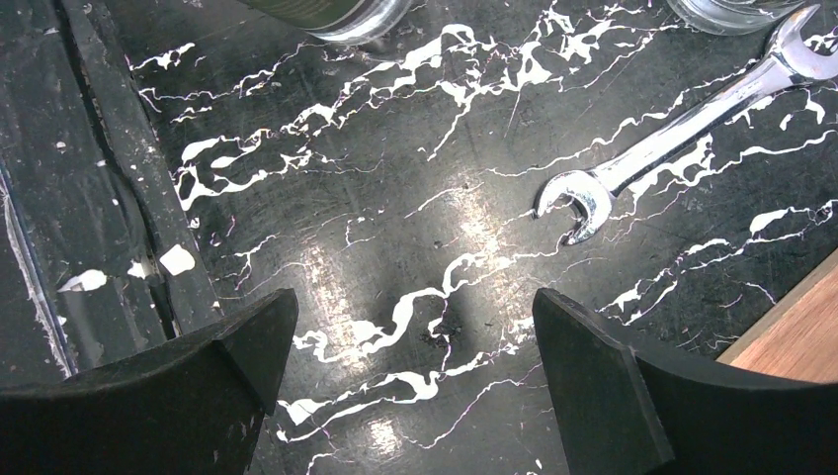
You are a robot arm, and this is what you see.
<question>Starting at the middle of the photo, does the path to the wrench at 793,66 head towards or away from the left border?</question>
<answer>Away from.</answer>
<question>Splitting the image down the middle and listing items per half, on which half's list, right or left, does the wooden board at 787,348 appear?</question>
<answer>Right.</answer>
